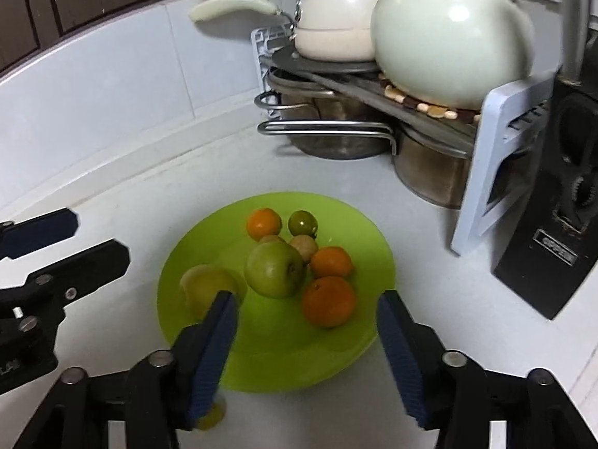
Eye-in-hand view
Q1. At what distance from the camera does the green apple seen at column 275, row 267 appear? I need it in cm.
A1. ~24.9cm

Q2. At what distance from the camera does the small fruit seen at column 263, row 222 appear? I need it in cm.
A2. ~31.1cm

Q3. At what distance from the camera does the orange seen at column 329, row 299 appear? I need it in cm.
A3. ~23.0cm

Q4. Before the grasp: does the orange seen at column 329, row 299 fit within a 8cm grip aperture?
A4. Yes

